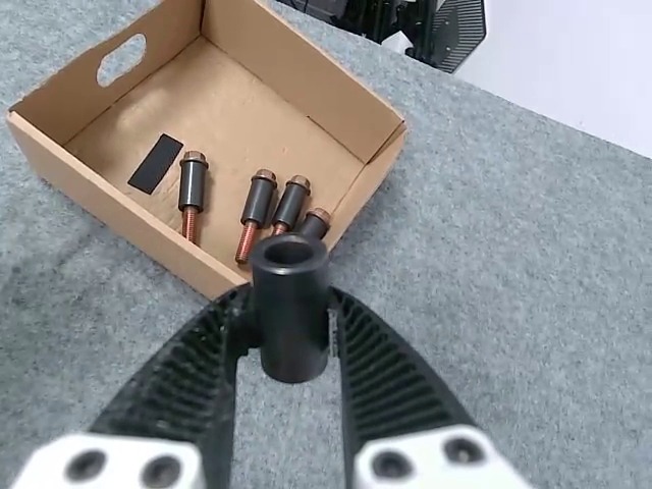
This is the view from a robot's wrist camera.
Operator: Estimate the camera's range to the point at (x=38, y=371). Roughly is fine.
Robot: Close to 28 cm.
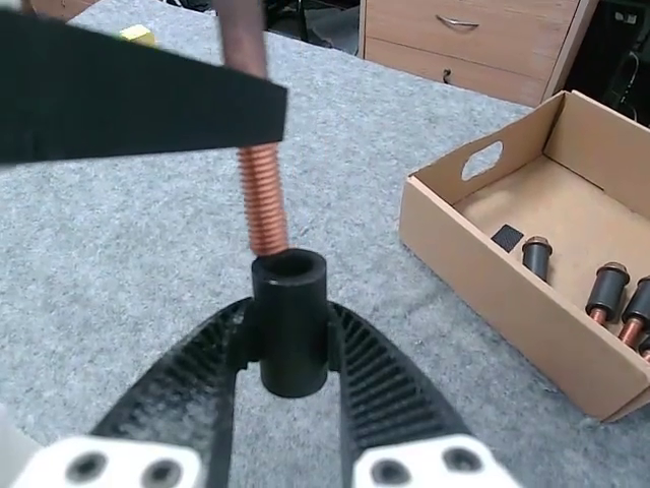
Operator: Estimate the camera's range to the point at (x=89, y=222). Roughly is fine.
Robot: Close to 43 cm.
